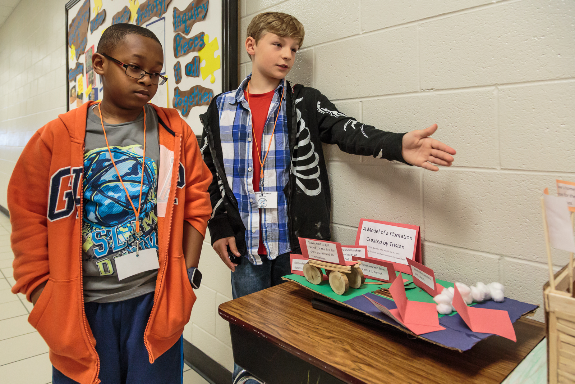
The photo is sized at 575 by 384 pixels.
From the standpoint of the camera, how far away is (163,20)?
2.02 metres

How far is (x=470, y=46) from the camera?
95cm

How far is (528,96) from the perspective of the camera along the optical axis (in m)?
0.87

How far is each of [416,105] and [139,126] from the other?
2.75ft

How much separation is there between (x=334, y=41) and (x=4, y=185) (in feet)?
21.3

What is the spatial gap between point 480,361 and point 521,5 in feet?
2.72

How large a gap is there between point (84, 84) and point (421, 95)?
8.73ft

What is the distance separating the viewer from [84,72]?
8.98 ft

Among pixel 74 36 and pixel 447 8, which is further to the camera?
pixel 74 36

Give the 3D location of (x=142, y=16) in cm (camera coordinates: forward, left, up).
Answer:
(222, 92, 111)

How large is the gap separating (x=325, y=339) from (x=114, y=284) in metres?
0.61

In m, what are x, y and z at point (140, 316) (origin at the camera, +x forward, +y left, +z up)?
(0.98, 0.41, -0.35)

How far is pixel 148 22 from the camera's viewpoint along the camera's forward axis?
2.16m

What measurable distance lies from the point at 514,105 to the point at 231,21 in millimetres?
1221

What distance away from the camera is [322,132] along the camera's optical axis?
1.22m

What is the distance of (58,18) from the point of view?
3477 millimetres

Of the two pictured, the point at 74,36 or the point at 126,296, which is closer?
the point at 126,296

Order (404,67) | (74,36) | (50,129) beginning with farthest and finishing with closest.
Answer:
1. (74,36)
2. (404,67)
3. (50,129)

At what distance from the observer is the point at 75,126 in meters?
0.94

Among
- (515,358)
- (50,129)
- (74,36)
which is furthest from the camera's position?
(74,36)

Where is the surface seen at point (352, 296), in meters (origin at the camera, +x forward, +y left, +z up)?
(0.82, -0.15, -0.24)

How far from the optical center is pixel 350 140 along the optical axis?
109cm
